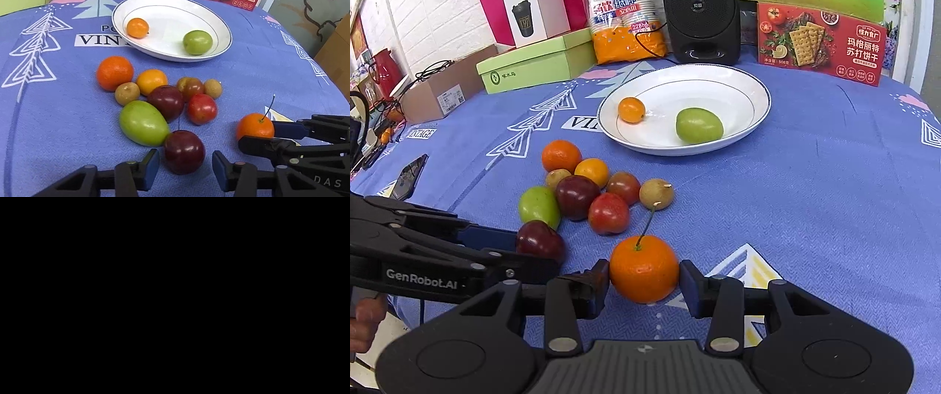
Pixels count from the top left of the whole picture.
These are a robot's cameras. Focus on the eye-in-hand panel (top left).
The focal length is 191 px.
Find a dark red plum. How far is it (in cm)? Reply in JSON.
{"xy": [184, 151], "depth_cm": 14.4}
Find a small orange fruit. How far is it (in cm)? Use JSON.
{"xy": [137, 27], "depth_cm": 25.0}
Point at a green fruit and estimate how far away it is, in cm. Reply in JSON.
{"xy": [197, 43], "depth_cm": 25.6}
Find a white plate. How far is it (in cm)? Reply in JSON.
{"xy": [215, 19], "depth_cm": 33.2}
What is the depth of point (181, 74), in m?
0.245
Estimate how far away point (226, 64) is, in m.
0.288
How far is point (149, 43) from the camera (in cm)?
26.5
